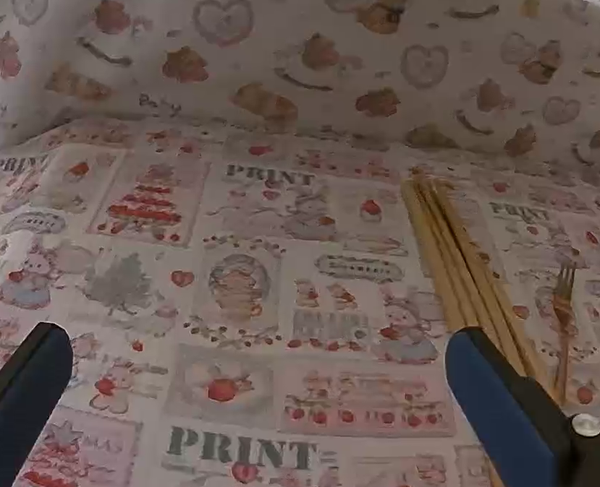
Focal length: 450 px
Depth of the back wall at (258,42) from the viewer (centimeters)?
25.2 centimeters
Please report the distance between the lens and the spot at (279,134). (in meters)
0.302 meters
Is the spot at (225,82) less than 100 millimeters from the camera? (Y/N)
N
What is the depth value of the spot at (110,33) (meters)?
0.239 meters
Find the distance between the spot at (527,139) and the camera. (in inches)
12.7 inches
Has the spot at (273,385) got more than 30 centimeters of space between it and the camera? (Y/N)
N
